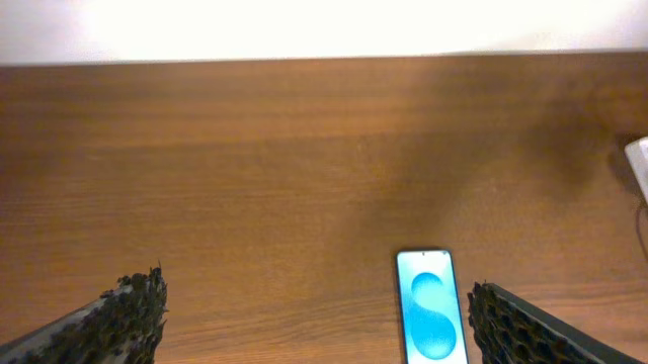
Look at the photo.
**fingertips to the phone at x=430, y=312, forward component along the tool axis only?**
22.8cm

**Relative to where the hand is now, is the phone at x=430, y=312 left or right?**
right

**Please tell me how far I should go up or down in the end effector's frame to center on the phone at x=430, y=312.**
25.6cm down

